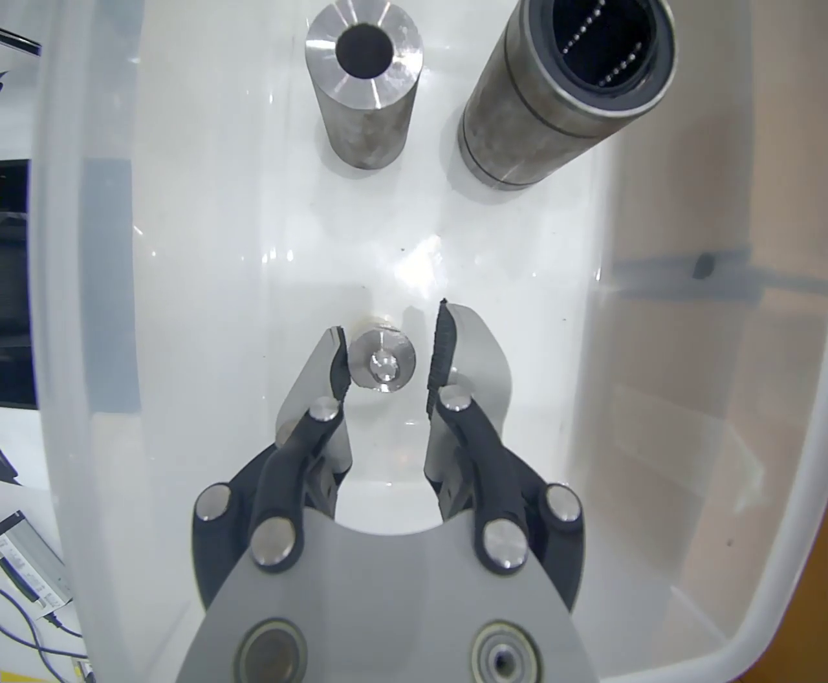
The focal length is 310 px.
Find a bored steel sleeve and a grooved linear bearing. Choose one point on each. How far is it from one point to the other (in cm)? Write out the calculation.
Bored steel sleeve: pixel (363, 84), depth ≈ 9.6 cm
Grooved linear bearing: pixel (563, 92), depth ≈ 8.0 cm
Gap across the image ≈ 5.8 cm
Depth gap = 9.6 - 8.0 = 1.6 cm
Distance = √(gap across the image² + depth gap²) = √(5.8² + 1.6²) = 6.0 cm
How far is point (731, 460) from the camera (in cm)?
9.3
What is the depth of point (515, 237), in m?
0.156
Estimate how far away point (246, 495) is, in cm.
7.3
